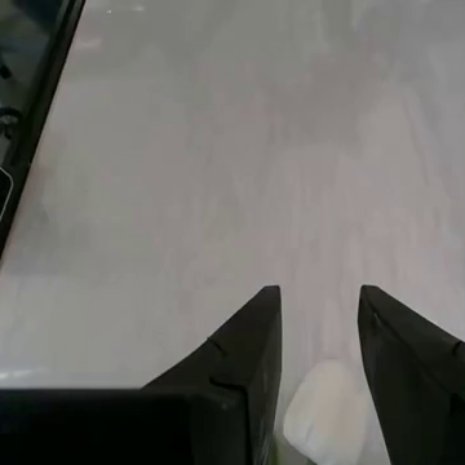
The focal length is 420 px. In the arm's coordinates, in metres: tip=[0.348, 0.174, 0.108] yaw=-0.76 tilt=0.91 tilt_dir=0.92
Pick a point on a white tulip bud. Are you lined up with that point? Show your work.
White tulip bud: at (323, 403)
Where the gripper would land if lowered straight down: (334, 381)
Offset right in the picture ≈ -0.006 m
Offset up in the picture ≈ -0.010 m
Picture right, in the arm's axes = (cos(yaw), sin(yaw)) = (cos(-0.76), sin(-0.76)) = (0.725, -0.689)
Picture up, in the arm's axes = (-sin(yaw), cos(yaw)) = (0.689, 0.725)
Move = offset right · picture right + offset up · picture up = -0.006 · (0.725, -0.689) + (-0.010) · (0.689, 0.725) = (-0.011, -0.003) m
Goal = tip + move = (0.348, 0.174) + (-0.011, -0.003) = (0.337, 0.171) m
Distance to move = √((-0.011)² + (-0.003)²) = 0.011 m
Lined up (within 0.02 m)? 0.011 < 0.02, so yes
